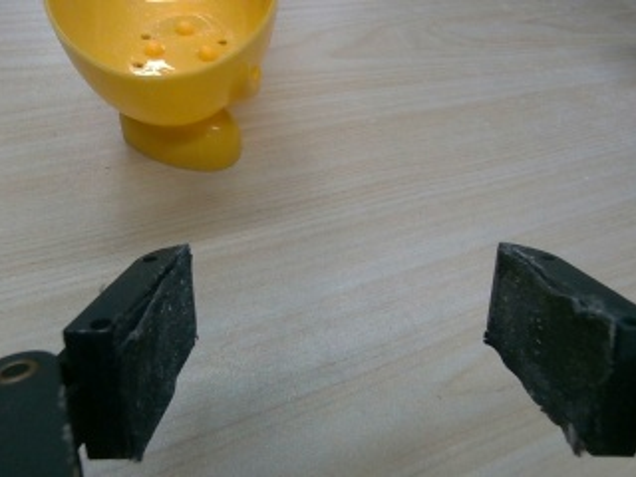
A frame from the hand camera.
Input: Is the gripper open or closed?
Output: The gripper is open.
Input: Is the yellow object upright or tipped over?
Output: It is standing upright on its base.
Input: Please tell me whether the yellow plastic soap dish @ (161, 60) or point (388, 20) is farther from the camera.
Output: Point (388, 20)
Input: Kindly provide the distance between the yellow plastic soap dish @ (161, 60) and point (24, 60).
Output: About 11.5 centimeters
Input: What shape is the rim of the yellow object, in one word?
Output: Round
